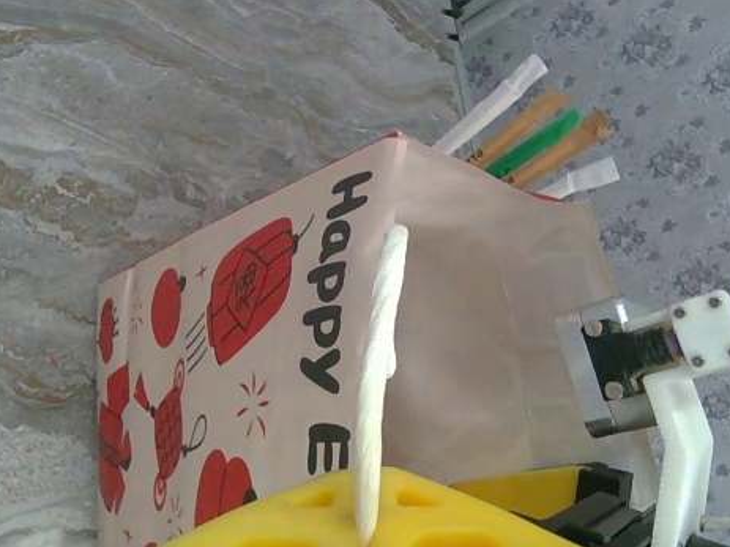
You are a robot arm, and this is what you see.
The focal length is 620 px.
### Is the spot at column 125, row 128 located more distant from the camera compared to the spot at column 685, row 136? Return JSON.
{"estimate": false}

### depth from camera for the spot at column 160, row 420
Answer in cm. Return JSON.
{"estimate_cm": 26.0}

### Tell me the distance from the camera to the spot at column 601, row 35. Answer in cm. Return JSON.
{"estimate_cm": 62.5}

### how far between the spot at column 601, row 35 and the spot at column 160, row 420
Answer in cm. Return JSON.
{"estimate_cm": 57.5}

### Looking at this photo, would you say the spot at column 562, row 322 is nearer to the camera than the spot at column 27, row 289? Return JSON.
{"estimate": true}

